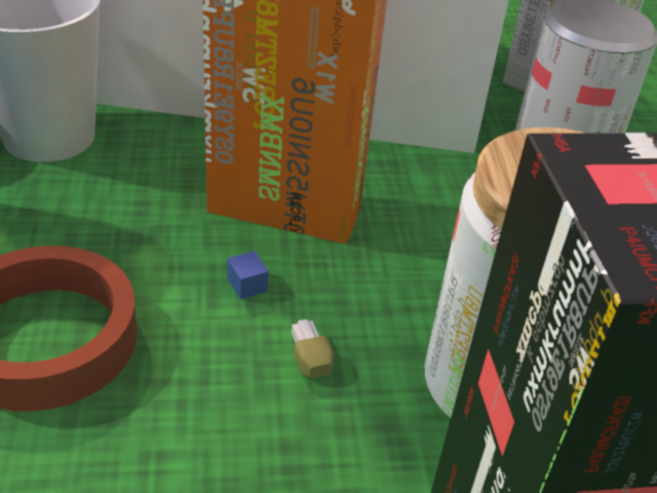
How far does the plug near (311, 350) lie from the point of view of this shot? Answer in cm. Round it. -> 44 cm
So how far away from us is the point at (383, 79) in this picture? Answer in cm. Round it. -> 59 cm
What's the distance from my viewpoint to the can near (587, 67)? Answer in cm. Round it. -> 54 cm
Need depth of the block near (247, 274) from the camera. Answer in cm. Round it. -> 48 cm
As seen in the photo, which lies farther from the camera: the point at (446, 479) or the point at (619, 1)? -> The point at (619, 1)
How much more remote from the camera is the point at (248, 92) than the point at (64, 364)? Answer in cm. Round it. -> 7 cm
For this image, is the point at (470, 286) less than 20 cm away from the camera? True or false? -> False
